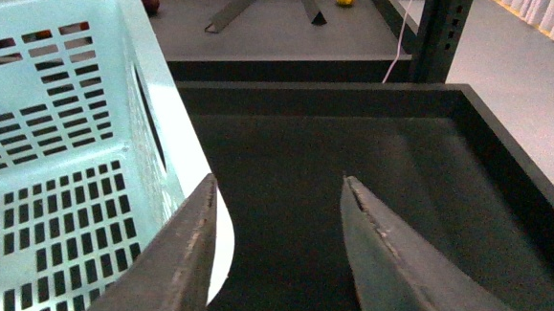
Relative to the jaws, the side-to-side position of the basket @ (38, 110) is 21 cm left.
The axial distance from the jaws to the basket is 23 cm.
